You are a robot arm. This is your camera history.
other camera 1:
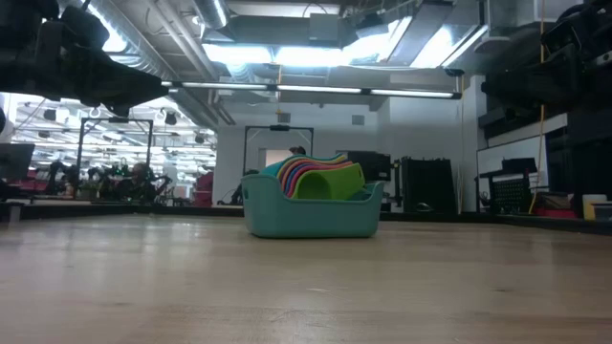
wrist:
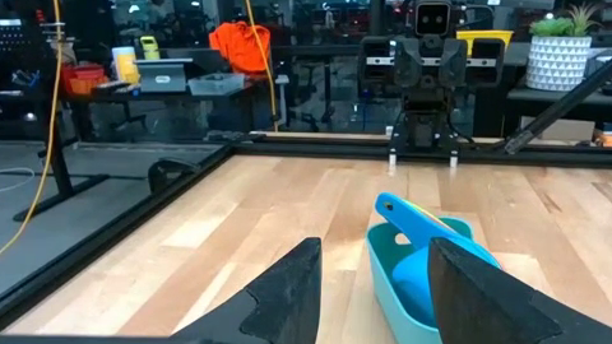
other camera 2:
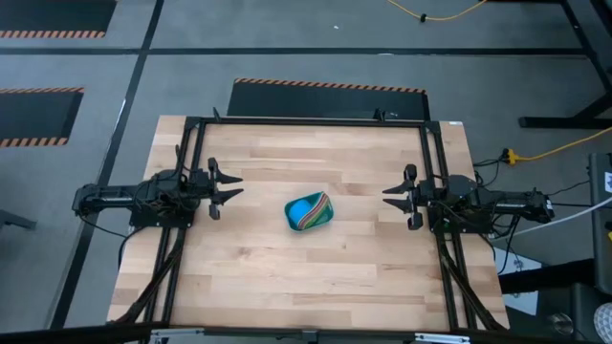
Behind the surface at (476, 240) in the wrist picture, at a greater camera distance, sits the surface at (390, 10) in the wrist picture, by 0.7 m.
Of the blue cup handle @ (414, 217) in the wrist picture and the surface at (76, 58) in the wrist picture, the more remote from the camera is the surface at (76, 58) in the wrist picture.
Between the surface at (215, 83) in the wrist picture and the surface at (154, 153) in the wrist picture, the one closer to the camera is the surface at (215, 83) in the wrist picture.
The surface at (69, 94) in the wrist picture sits 2.3 m from the camera.
